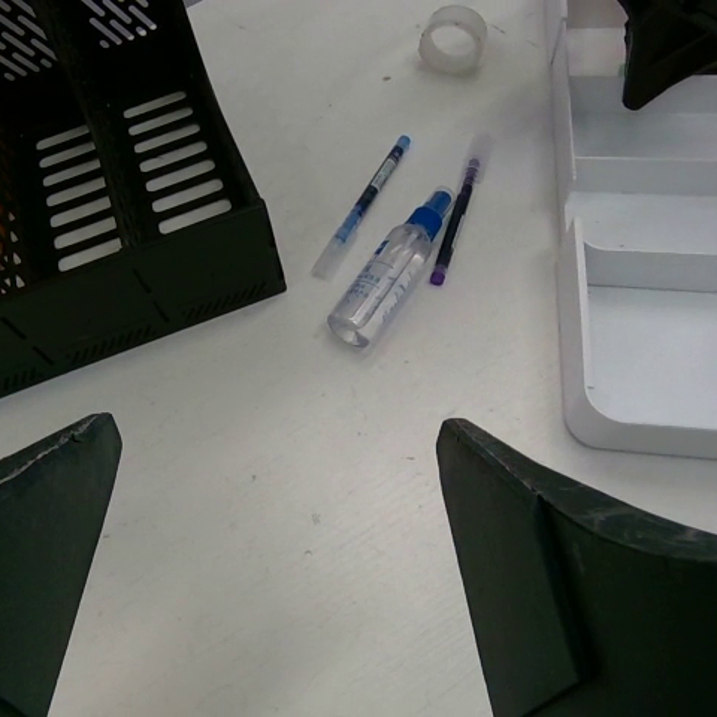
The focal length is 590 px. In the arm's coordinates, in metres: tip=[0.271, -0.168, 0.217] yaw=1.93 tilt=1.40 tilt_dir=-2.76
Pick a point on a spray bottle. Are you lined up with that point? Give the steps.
Spray bottle: pixel (390, 272)
Where the gripper would land if lowered straight down: (330, 574)
Error right in the picture ≈ 0.045 m
Error up in the picture ≈ 0.176 m
Picture right, in the arm's axes = (cos(yaw), sin(yaw)) = (cos(1.93), sin(1.93)) = (-0.352, 0.936)
Picture up, in the arm's axes = (-sin(yaw), cos(yaw)) = (-0.936, -0.352)
Move = error right * picture right + error up * picture up = 0.045 * (-0.352, 0.936) + 0.176 * (-0.936, -0.352) = (-0.181, -0.020) m
New position = tip + move = (0.271, -0.168) + (-0.181, -0.020) = (0.090, -0.188) m
Length of the move = sqrt((-0.181)^2 + (-0.020)^2) = 0.182 m
Lined up (within 0.02 m)? 0.182 >= 0.02, so no
